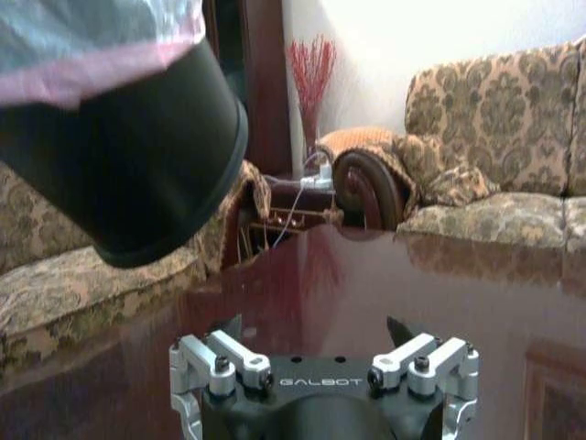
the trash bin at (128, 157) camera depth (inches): 8
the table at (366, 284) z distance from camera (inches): 22
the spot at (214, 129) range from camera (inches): 10
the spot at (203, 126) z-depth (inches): 10
